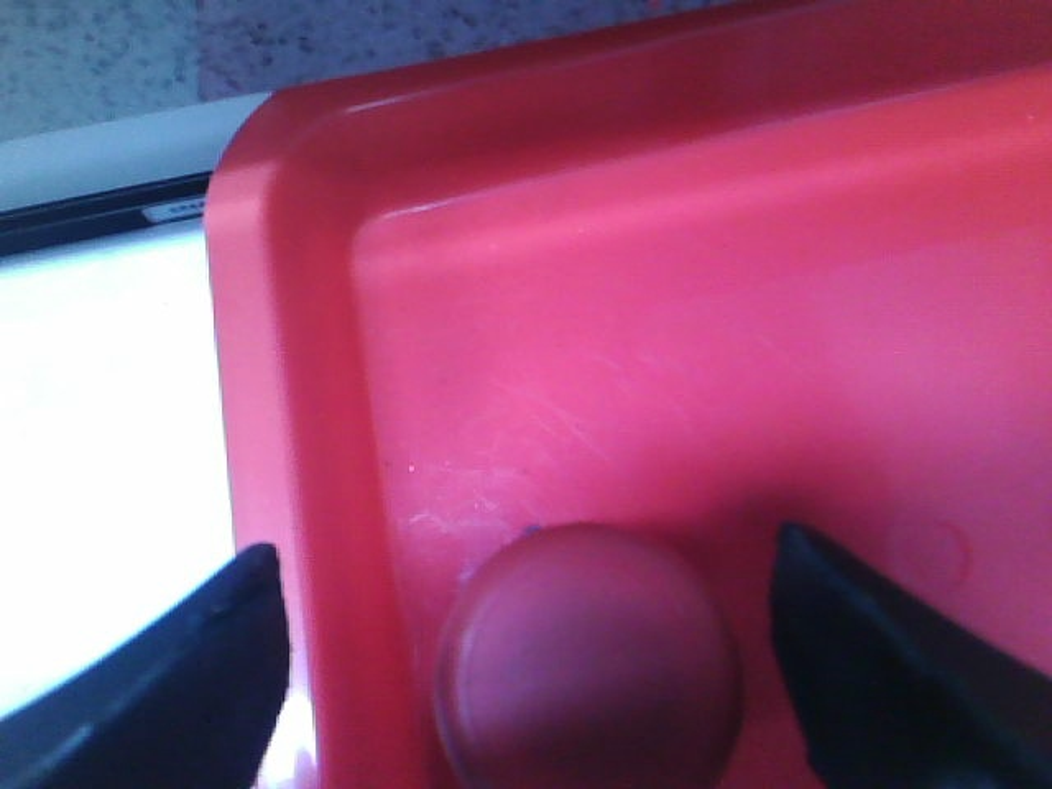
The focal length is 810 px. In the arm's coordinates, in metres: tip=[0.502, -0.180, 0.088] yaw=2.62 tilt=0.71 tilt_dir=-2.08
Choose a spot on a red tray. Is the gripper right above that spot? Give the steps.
Red tray: at (691, 314)
Where the gripper would land: (542, 598)
Gap right in the image ≈ 0.036 m
Gap up in the image ≈ 0.068 m
Image right, in the arm's axes = (cos(yaw), sin(yaw)) = (cos(2.62), sin(2.62)) = (-0.867, 0.498)
Image up, in the arm's axes = (-sin(yaw), cos(yaw)) = (-0.498, -0.867)
Move = gap right × image right + gap up × image up = 0.036 × (-0.867, 0.498) + 0.068 × (-0.498, -0.867) = (-0.065, -0.041) m
Goal = tip + move = (0.502, -0.180) + (-0.065, -0.041) = (0.437, -0.221) m
Distance to move = √((-0.065)² + (-0.041)²) = 0.077 m
Lined up (within 0.02 m)? 0.077 ≥ 0.02, so no
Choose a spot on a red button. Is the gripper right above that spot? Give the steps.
Red button: at (587, 658)
Where the gripper would land: (542, 598)
Gap right in the image ≈ 0.006 m
Gap up in the image ≈ -0.008 m
Image right, in the arm's axes = (cos(yaw), sin(yaw)) = (cos(2.62), sin(2.62)) = (-0.867, 0.498)
Image up, in the arm's axes = (-sin(yaw), cos(yaw)) = (-0.498, -0.867)
Move = gap right × image right + gap up × image up = 0.006 × (-0.867, 0.498) + (-0.008) × (-0.498, -0.867) = (-0.001, 0.010) m
Goal = tip + move = (0.502, -0.180) + (-0.001, 0.010) = (0.501, -0.170) m
Distance to move = √((-0.001)² + 0.010²) = 0.010 m
Lined up (within 0.02 m)? 0.010 < 0.02, so yes
